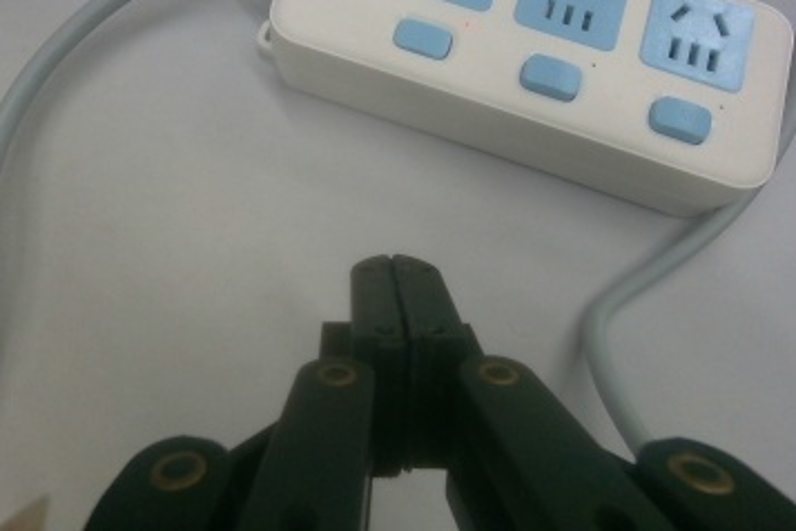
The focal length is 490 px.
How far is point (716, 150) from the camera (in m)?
0.150
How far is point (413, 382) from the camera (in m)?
0.080
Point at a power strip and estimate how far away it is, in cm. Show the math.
Pixel: (614, 90)
Edge pixels: (351, 105), (781, 105)
Size in pixels = 781 - 351 = 430 px
Actual size ≈ 13.9 cm
Depth = focal length · actual size / size in pixels = 490 · 13.9 / 430 = 15.8 cm
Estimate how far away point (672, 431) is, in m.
0.160
